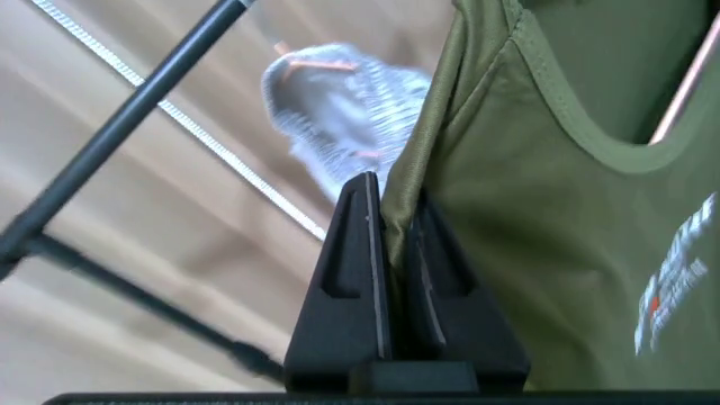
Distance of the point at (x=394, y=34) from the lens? about 55.1 cm
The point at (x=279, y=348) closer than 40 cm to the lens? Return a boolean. false
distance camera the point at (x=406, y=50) about 56.0 cm
